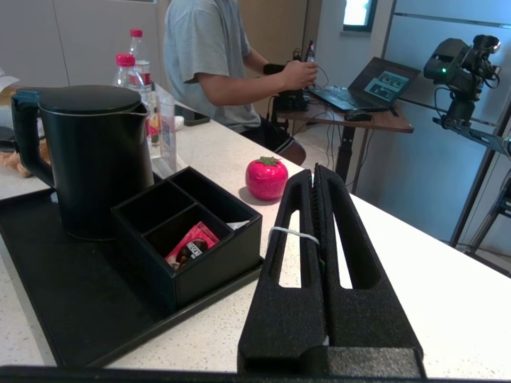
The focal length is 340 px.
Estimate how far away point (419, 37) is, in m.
1.487
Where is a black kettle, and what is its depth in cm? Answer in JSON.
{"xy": [95, 154], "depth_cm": 42.2}
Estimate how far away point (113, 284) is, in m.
0.409
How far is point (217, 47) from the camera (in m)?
1.116
